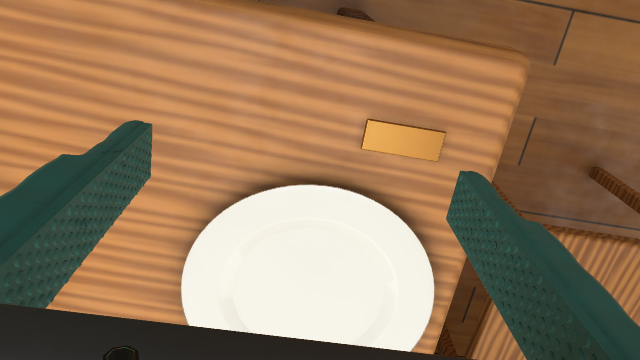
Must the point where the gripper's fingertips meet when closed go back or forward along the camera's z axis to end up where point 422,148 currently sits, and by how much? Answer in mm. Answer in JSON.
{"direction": "forward", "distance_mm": 243}

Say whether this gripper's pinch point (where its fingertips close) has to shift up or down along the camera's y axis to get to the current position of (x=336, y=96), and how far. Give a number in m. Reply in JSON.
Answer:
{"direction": "up", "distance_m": 0.072}

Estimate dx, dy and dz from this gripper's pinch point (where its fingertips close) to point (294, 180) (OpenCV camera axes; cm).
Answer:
(-1.8, 0.3, 25.9)

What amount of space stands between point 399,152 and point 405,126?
0.03m

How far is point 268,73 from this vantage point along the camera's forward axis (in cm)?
42.7

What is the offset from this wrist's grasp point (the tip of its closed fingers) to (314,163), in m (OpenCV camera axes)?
(0.001, -0.013, 0.253)

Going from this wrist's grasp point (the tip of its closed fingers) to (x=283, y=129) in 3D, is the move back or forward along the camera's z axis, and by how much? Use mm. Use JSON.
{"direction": "forward", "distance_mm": 239}

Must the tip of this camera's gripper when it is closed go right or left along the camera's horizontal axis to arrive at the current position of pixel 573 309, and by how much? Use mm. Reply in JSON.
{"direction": "right", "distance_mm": 69}

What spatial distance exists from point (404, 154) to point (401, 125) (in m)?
0.03

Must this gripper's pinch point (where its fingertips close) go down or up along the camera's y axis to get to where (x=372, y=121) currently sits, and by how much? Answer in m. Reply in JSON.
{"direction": "up", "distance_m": 0.050}

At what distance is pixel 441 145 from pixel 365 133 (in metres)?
0.07

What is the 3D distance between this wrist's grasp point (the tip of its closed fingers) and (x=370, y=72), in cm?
24.3

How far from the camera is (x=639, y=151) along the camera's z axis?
1270 millimetres

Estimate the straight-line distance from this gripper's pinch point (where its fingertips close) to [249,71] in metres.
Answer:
0.24

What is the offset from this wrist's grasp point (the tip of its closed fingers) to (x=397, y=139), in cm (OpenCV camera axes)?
(7.7, -3.4, 24.0)

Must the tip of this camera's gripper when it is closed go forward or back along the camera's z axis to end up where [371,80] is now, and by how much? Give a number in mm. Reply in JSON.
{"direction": "forward", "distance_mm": 222}

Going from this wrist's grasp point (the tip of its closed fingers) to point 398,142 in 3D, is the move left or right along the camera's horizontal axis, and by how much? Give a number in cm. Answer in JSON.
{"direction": "right", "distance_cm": 7.8}

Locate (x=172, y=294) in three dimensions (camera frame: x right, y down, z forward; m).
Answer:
(-0.156, 0.121, 0.517)

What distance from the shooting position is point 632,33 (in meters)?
1.15

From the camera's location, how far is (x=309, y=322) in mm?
527
